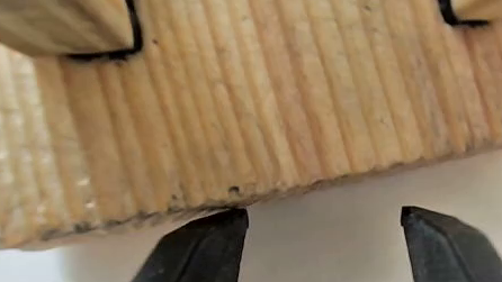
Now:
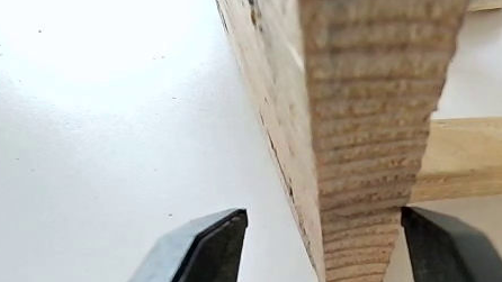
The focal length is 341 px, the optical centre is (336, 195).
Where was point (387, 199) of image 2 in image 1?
moved
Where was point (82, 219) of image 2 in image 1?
out of view
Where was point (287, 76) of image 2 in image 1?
moved
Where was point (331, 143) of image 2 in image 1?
moved
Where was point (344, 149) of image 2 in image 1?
moved
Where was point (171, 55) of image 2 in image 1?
out of view
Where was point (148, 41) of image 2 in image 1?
out of view
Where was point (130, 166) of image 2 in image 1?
out of view
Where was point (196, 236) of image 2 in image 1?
on the gripper
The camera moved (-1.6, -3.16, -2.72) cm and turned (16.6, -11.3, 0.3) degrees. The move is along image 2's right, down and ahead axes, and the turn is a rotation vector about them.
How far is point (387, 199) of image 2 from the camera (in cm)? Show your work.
Same point in image 1: it moved, so can't triangulate
Depth ≈ 8.9 cm
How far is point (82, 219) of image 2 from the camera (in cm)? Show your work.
Same point in image 1: out of view, so can't triangulate
Depth ≈ 14.8 cm
